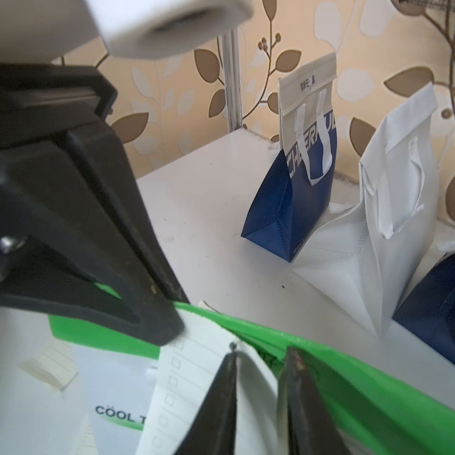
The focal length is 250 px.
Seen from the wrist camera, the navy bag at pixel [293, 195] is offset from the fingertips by 0.050m right.
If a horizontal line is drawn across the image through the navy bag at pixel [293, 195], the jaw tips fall below it.
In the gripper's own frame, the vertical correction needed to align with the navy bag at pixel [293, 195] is 0.046m down.
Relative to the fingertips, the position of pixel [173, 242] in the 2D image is higher.
